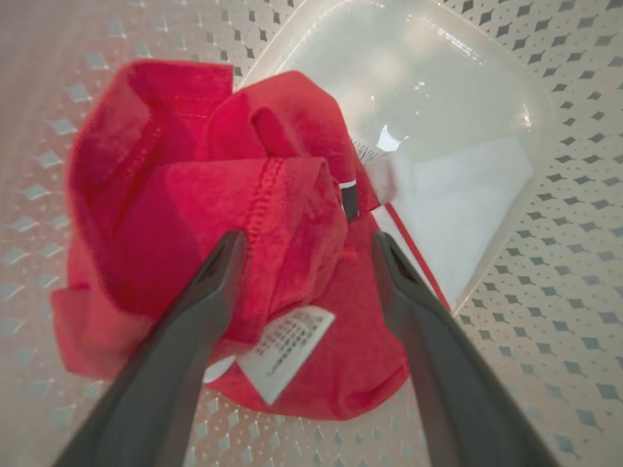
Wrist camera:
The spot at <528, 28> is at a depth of 16 centimeters.
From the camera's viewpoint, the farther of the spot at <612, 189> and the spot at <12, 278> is the spot at <612, 189>.
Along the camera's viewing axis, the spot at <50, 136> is 9 centimeters out.
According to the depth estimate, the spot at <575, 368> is 14 centimeters from the camera.
